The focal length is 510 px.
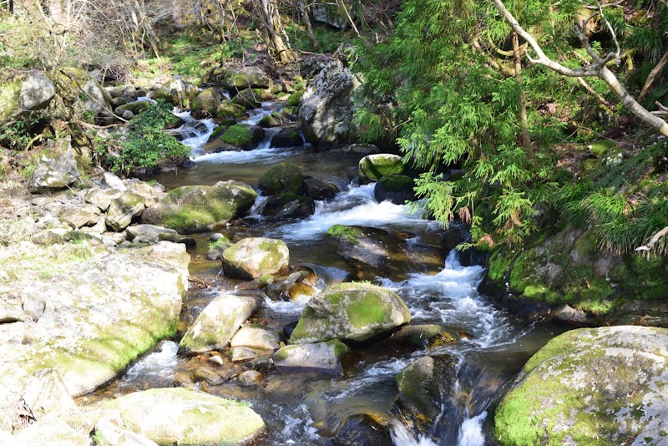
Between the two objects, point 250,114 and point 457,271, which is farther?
point 250,114

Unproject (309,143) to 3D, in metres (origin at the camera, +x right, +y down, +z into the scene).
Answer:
(-1.02, -3.30, 21.30)

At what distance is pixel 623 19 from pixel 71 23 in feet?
42.1

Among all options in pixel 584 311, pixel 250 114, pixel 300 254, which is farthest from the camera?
pixel 250 114

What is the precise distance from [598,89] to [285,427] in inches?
278

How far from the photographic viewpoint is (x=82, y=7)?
1263 centimetres

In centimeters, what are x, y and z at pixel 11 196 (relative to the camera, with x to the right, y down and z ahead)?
(-885, -72, 1409)

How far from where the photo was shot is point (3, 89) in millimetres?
14383

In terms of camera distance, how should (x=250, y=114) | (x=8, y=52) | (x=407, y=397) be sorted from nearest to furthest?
(x=407, y=397) → (x=8, y=52) → (x=250, y=114)

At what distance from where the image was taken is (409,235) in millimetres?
12109

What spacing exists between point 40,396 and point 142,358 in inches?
91.1

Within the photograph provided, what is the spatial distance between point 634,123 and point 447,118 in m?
3.52

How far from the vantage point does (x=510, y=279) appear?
29.1 ft

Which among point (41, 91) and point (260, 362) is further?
point (41, 91)

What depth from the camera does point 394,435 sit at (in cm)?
587

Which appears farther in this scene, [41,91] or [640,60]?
[41,91]

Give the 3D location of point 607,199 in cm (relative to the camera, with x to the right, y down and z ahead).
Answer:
(390, -34, 734)

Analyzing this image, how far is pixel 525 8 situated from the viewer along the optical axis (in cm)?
768

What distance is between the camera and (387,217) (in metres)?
13.6

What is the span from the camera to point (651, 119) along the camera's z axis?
19.2 feet

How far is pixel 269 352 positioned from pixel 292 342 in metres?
0.39

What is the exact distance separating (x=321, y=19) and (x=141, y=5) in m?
11.4

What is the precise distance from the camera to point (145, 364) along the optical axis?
775 centimetres
